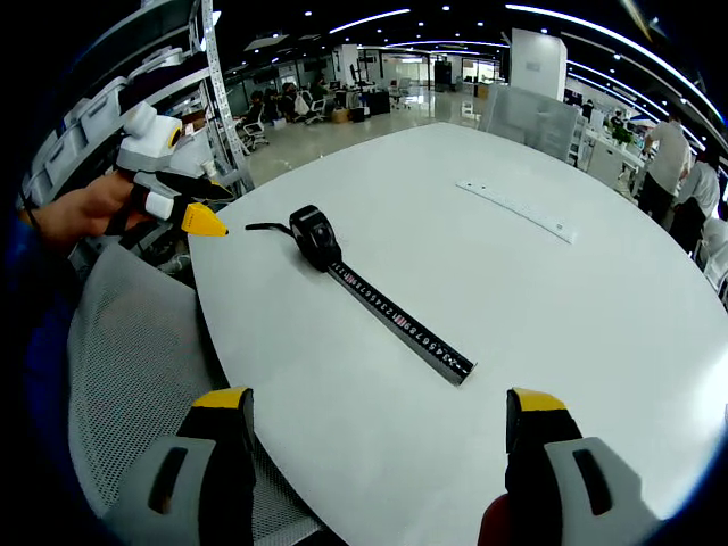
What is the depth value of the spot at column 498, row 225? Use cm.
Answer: The depth is 39.8 centimeters.
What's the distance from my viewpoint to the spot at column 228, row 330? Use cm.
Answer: 30.1 centimeters from the camera.
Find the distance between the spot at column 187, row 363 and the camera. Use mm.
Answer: About 244 millimeters.
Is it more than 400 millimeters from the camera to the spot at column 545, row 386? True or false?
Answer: false
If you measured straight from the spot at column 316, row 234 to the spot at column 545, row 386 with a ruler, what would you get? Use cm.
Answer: They're about 35.6 centimeters apart.
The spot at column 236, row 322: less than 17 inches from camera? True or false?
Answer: true
